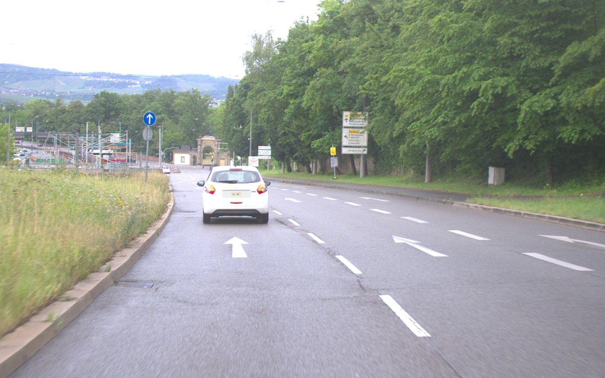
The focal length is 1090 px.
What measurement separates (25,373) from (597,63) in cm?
3832

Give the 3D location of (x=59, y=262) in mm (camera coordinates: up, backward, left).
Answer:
(-848, -12579, 2816)

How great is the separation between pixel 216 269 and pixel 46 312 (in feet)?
20.8

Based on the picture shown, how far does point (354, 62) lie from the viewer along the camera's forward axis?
78790mm

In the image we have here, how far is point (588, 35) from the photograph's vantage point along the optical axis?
141 feet

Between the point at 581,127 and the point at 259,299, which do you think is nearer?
the point at 259,299

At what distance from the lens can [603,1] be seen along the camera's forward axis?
41.0m

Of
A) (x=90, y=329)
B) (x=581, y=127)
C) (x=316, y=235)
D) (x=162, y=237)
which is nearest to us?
(x=90, y=329)

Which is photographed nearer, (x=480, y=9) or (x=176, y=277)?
(x=176, y=277)

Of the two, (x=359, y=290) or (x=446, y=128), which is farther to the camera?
(x=446, y=128)

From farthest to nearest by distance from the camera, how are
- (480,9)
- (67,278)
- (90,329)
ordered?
1. (480,9)
2. (67,278)
3. (90,329)

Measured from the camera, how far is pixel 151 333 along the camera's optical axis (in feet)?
33.0

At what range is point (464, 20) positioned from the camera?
148ft

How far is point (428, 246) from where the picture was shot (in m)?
20.3

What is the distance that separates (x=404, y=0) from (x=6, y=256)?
226 ft

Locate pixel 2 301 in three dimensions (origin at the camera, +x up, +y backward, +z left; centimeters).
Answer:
(-95, -917, 254)

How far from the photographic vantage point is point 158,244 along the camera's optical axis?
1984 centimetres

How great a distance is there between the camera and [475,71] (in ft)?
137

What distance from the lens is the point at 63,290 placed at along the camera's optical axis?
10.8m

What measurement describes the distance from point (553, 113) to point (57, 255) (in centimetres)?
2941

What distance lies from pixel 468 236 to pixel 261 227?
5.70m

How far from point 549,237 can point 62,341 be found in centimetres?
1537

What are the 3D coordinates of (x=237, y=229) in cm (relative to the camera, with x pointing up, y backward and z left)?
(-94, -2549, 152)
